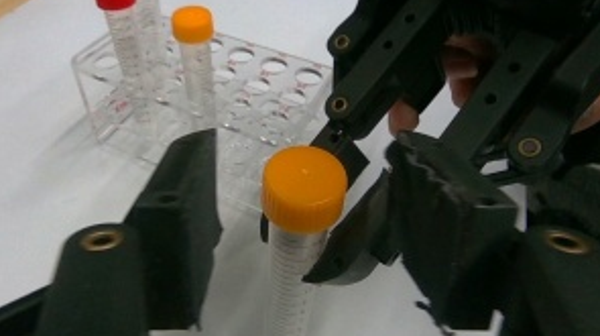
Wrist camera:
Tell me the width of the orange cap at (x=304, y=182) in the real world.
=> approx. 2.0 centimeters
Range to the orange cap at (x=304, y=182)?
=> approx. 10.7 centimeters
